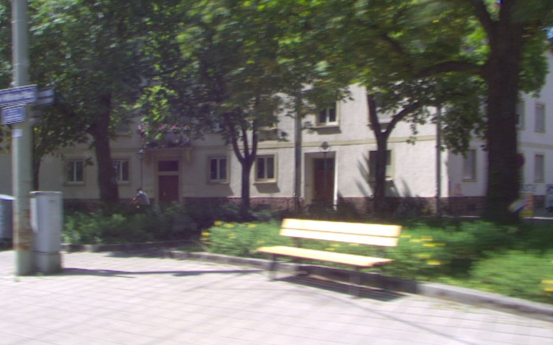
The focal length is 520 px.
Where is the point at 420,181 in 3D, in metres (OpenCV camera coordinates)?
(7.39, 0.49, 27.45)

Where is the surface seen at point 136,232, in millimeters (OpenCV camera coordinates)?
(-3280, 1361, 11827)

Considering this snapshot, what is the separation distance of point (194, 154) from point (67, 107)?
14614 millimetres

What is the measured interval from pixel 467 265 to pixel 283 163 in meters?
23.2

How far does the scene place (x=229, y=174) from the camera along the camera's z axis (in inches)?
1235

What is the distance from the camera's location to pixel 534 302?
5.60 meters

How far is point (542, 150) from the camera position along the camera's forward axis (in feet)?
111

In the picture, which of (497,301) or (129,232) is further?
(129,232)

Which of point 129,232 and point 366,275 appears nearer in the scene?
point 366,275

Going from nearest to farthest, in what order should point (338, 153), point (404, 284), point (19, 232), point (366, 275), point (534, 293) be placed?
point (534, 293), point (404, 284), point (366, 275), point (19, 232), point (338, 153)

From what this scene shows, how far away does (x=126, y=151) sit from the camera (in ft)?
106

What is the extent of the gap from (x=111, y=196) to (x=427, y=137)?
17.0 meters

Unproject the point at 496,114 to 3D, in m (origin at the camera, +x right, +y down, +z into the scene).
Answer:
(4.43, -1.11, 10.94)

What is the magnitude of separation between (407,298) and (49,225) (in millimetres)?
5773

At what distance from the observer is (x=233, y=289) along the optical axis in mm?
7056

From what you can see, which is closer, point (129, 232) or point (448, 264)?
point (448, 264)

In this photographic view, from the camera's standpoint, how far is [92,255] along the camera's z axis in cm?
1047

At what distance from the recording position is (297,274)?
794cm

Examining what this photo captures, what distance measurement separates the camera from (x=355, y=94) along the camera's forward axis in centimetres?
2917

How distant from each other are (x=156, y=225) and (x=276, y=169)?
61.4 ft

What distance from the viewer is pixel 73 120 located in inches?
639

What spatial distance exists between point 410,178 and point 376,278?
21.5 metres

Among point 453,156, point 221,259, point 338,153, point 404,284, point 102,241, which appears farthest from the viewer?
point 338,153
